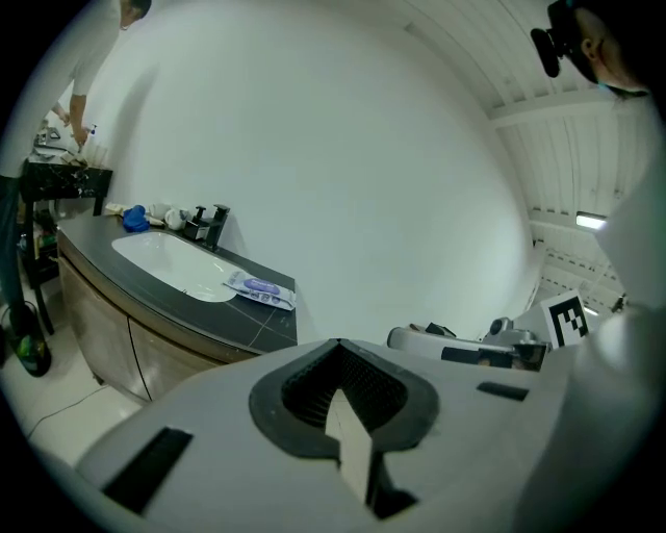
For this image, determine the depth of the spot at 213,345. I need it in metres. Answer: ~0.245 metres
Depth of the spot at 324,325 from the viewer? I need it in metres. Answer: ~0.876 metres
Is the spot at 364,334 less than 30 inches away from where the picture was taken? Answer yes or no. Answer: No
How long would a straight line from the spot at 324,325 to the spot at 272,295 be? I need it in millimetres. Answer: ~522 millimetres
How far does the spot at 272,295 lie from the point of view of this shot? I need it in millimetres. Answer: ~440 millimetres
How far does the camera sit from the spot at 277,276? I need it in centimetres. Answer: ~67.6 centimetres
